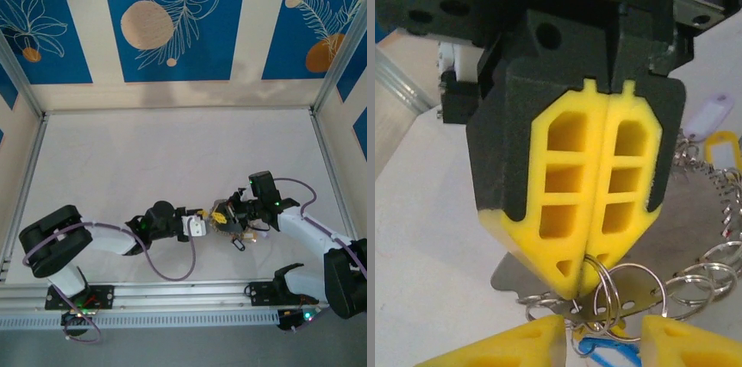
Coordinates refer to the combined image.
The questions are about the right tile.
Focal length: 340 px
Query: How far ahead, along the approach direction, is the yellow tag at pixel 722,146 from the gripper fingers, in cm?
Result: 15.8 centimetres.
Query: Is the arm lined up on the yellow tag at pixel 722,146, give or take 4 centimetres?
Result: No.
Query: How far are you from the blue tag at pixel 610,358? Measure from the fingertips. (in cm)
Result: 10.7 centimetres.
